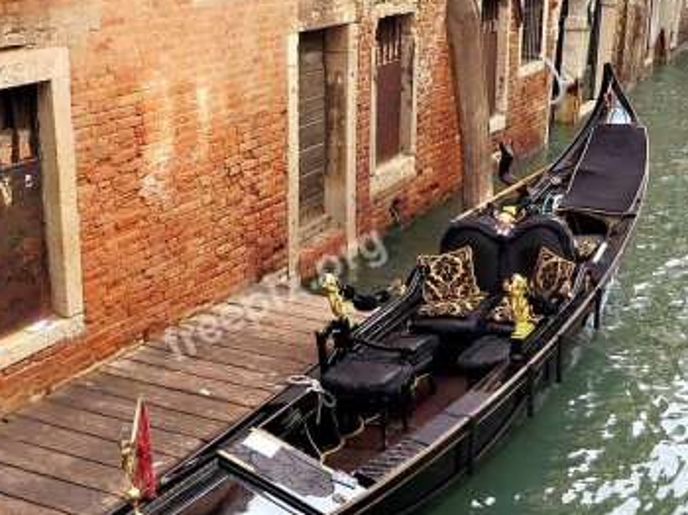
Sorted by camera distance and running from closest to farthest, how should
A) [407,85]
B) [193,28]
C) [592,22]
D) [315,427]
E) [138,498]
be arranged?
[138,498]
[315,427]
[193,28]
[407,85]
[592,22]

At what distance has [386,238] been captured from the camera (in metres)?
10.5

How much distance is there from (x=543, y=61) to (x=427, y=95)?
3907 millimetres

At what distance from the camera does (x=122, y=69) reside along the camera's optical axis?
6563 mm

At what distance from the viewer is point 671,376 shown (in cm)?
794

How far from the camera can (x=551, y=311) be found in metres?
7.10

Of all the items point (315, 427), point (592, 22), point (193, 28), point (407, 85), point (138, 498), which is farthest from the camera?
point (592, 22)

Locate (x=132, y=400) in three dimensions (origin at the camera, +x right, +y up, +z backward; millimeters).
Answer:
(-1167, -787, -6203)

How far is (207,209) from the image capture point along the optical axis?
24.7 ft

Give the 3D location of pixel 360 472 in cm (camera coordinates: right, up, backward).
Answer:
(8, -101, -525)

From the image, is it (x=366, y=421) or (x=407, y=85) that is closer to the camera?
(x=366, y=421)

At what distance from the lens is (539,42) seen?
574 inches

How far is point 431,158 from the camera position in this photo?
37.4 ft

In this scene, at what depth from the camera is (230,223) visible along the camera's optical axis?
784 cm

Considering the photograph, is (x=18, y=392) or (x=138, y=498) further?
(x=18, y=392)

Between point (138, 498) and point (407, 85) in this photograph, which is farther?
point (407, 85)

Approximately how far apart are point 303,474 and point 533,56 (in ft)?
34.3

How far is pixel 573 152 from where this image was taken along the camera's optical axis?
1074cm

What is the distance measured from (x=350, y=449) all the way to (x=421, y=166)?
18.2 ft

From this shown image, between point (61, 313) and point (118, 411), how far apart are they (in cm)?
70

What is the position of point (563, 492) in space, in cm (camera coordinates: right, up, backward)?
(124, -133, -638)

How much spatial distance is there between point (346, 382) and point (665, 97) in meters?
14.6

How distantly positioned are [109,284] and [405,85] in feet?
16.0
